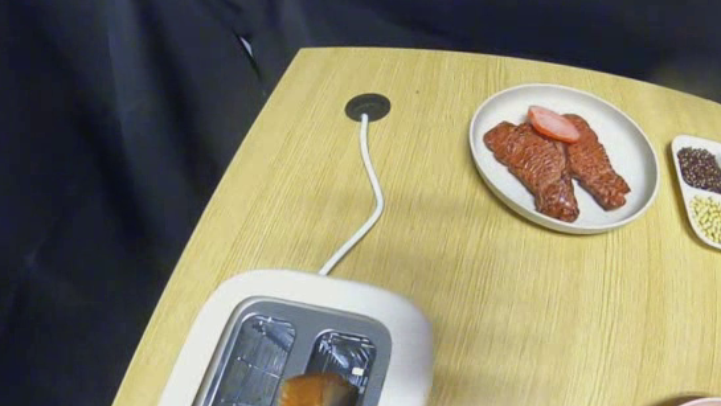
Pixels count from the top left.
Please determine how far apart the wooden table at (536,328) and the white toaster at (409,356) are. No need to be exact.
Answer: 210 mm
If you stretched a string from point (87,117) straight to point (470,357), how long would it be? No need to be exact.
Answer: 746 mm
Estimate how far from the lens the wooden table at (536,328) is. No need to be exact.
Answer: 331 mm
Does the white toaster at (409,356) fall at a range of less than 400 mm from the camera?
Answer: yes
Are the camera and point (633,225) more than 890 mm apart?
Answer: no
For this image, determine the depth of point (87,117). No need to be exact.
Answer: 663 mm
